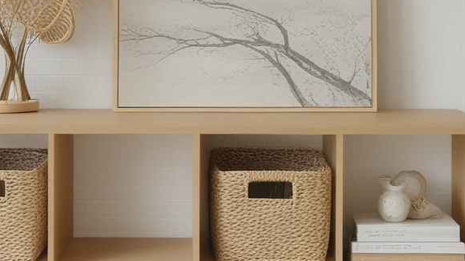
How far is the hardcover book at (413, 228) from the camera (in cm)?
219.7
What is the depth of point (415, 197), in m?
2.307
